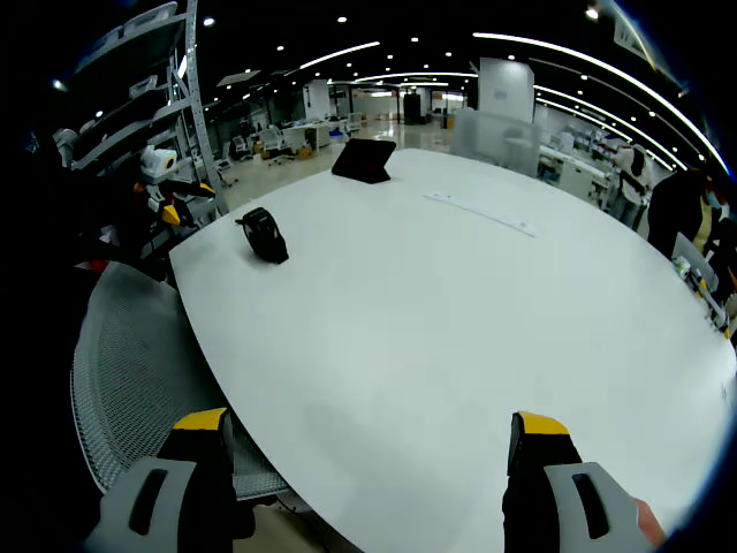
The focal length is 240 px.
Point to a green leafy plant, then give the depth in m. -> Not in the image.
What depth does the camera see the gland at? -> No gland in this image.
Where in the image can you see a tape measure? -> (264, 233)
